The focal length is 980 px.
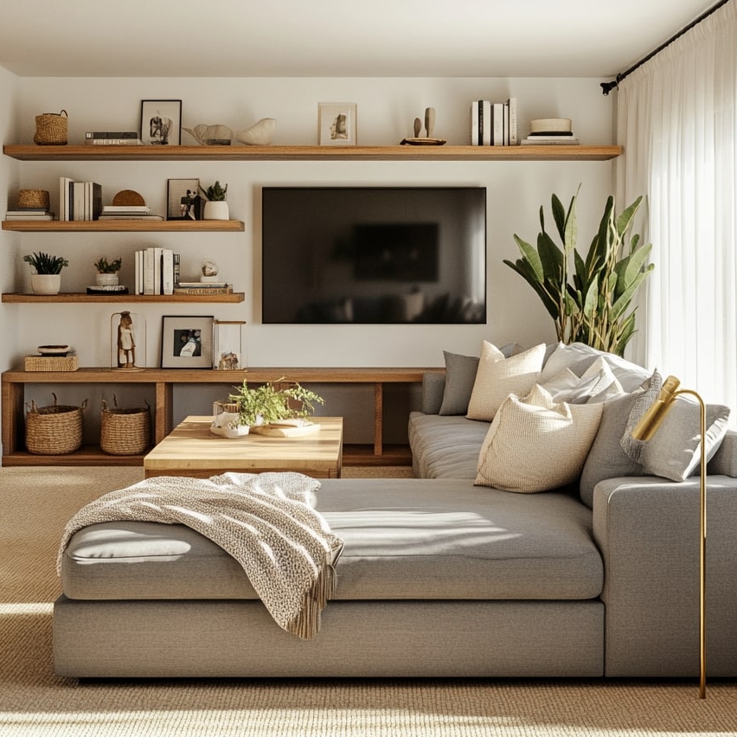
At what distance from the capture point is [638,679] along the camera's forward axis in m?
2.88

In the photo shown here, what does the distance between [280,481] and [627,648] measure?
1.30 meters

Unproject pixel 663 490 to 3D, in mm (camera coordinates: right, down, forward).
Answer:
(839, 349, 2820)

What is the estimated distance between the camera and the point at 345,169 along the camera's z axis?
668cm

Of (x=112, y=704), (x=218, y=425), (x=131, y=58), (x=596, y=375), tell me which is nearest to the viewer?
(x=112, y=704)

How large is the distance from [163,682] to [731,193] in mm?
3228

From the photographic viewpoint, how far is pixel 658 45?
5.68 meters

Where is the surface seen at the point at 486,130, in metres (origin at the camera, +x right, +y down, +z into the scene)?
(0.77, -1.56, 6.47)

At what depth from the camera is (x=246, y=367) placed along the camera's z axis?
6785mm

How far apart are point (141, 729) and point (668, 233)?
13.4ft

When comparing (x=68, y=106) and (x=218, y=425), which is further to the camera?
(x=68, y=106)

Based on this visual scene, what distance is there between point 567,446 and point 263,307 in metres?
3.77

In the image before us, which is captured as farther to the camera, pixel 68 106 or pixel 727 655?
pixel 68 106

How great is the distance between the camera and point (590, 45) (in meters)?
5.74

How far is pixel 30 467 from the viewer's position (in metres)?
6.27

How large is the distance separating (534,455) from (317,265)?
3669 mm

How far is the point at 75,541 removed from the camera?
2.80 m

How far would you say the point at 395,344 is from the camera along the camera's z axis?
6773 millimetres

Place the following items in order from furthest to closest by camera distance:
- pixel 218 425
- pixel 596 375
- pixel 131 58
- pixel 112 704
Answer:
1. pixel 131 58
2. pixel 218 425
3. pixel 596 375
4. pixel 112 704

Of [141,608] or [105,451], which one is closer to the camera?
[141,608]

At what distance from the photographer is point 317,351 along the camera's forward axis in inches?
268

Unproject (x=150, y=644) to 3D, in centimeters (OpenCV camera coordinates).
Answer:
(-61, 78, 275)

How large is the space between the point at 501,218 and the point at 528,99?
0.81 metres
